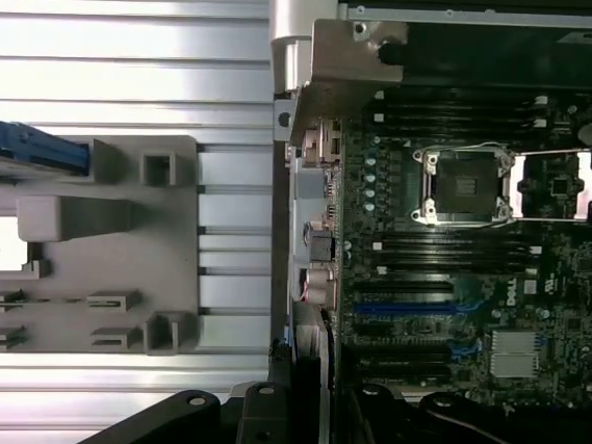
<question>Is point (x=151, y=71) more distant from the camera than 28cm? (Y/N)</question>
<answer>Y</answer>
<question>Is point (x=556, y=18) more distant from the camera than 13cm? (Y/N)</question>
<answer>Y</answer>
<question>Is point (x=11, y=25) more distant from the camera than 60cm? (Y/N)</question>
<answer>N</answer>
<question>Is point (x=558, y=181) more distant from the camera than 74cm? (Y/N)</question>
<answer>N</answer>
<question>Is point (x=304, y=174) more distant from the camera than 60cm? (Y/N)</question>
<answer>N</answer>
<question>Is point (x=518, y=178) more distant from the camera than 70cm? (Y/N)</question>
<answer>N</answer>
